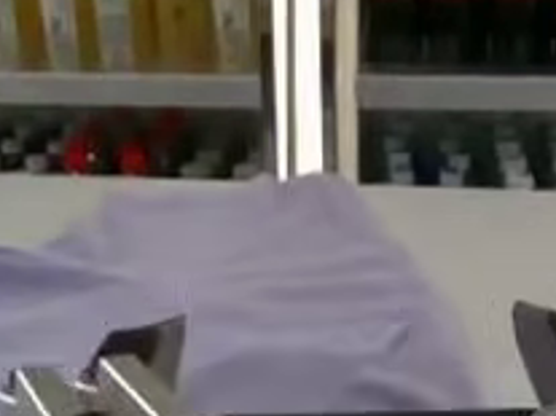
Question: From where the camera stands, is point column 506, row 347 or point column 108, row 65 closer?
Answer: point column 506, row 347

Question: i need the depth for point column 312, row 229
Report lengths in inches.
Answer: 18.7 inches

Question: Less than 70 inches between the lens and point column 412, row 60?
Answer: yes

Question: How far off is point column 213, row 68 from whoever took this picture in inches?
Answer: 42.6 inches

Question: Is point column 221, row 269 nearer the camera than point column 452, row 89, or is it the reverse?
Answer: point column 221, row 269

Question: What's the distance between point column 312, row 229 and point column 506, row 347 in inches?
Answer: 5.5 inches

Question: Compute the norm of the vector from point column 213, row 68 to point column 108, row 65. Report lengths in inches.
Answer: 5.2 inches

